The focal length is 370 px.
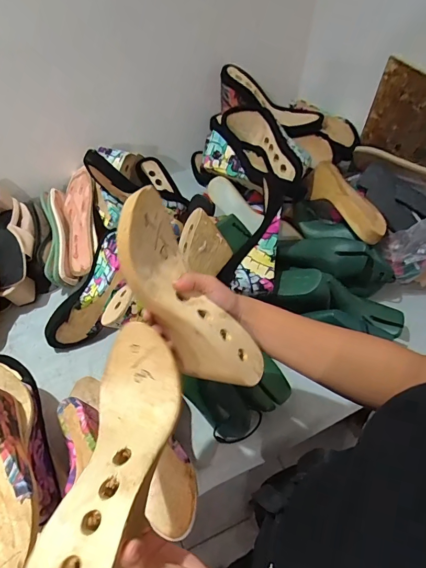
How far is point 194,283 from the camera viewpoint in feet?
1.358

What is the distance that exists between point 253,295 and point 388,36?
2.508ft

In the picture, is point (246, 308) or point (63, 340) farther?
point (63, 340)

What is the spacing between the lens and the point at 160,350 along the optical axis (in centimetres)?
36.8

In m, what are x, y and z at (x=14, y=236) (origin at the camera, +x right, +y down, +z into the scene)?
(-0.388, -0.090, 0.699)

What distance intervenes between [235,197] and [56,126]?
41.0 cm

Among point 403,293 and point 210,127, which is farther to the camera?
point 210,127

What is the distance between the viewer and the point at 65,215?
2.468 ft

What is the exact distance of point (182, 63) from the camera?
798 mm

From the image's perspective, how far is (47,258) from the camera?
71.5cm

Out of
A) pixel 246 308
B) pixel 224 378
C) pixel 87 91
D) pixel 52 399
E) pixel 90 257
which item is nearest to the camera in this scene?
pixel 224 378

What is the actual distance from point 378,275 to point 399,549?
429 millimetres

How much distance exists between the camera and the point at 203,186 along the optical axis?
93.6cm

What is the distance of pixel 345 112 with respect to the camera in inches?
53.76

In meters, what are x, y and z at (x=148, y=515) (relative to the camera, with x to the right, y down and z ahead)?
(-0.075, 0.271, 0.404)

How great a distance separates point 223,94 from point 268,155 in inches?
7.45

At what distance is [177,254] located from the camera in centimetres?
44.3

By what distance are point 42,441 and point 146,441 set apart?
0.256m

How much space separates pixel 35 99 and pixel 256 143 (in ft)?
1.505

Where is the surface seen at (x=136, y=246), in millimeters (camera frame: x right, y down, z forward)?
(-81, -37, 384)

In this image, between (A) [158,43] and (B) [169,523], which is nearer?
(B) [169,523]

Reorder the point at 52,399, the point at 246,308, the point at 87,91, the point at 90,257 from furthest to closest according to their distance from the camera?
the point at 87,91 → the point at 90,257 → the point at 52,399 → the point at 246,308

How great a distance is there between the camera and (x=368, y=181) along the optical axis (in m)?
0.768
